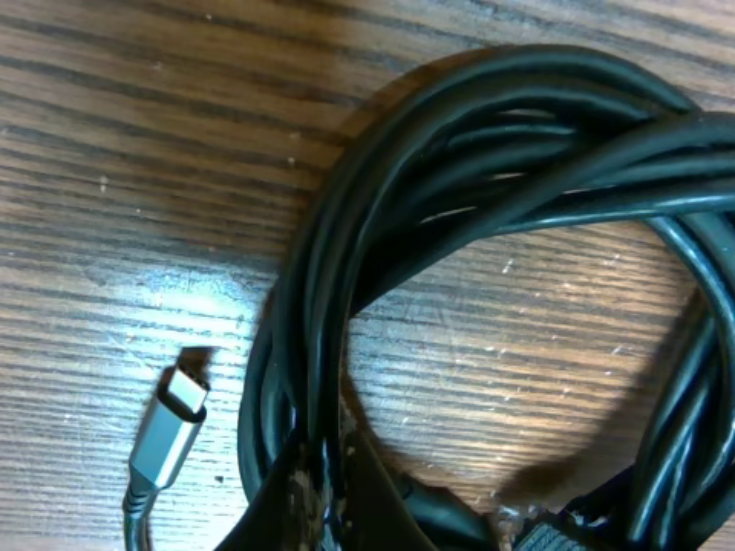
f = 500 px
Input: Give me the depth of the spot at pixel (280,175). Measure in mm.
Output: The camera is 81 mm from the spot at pixel (280,175).
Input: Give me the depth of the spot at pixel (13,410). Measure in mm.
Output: The camera is 99 mm from the spot at pixel (13,410).
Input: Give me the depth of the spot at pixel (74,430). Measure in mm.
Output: The camera is 104 mm from the spot at pixel (74,430).
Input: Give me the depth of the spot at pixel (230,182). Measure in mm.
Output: The camera is 80 mm from the spot at pixel (230,182).
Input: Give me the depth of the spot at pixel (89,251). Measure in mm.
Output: The camera is 83 mm from the spot at pixel (89,251).
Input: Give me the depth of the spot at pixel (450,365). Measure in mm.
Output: The camera is 107 mm from the spot at pixel (450,365).
